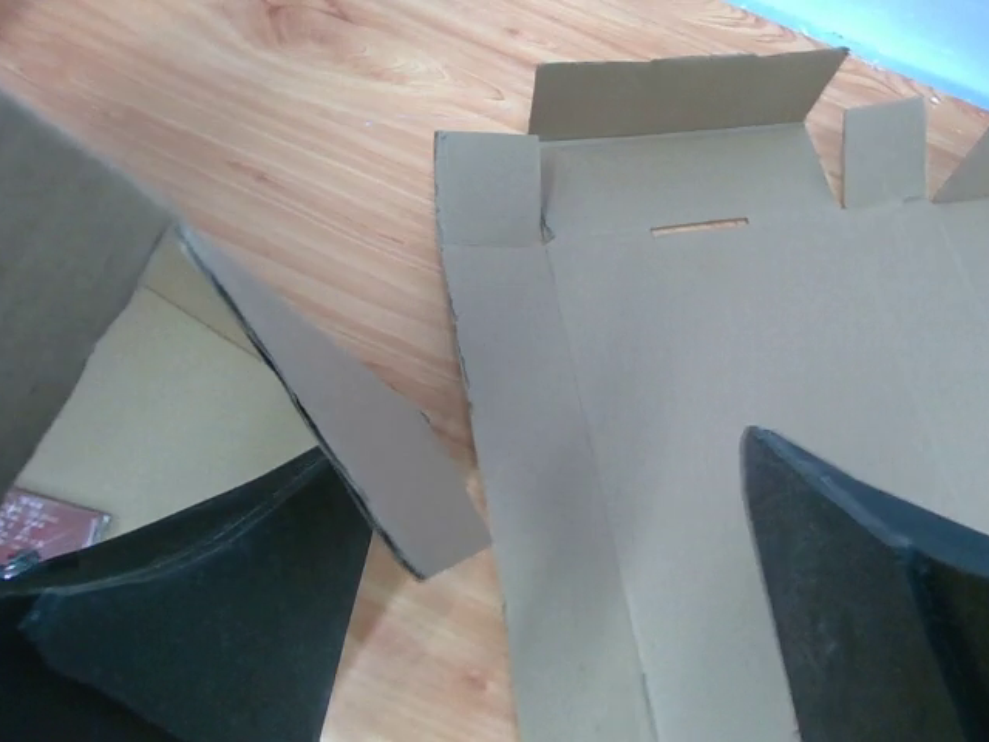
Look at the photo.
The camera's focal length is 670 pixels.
Along the approach axis only, how far from the fingertips to the cardboard @ (968, 340)? No need to be exact.
=> 17 cm
Where is the cardboard @ (968, 340) left-right relative to the gripper fingers, and how far? No need to be exact.
=> 23 cm to the right
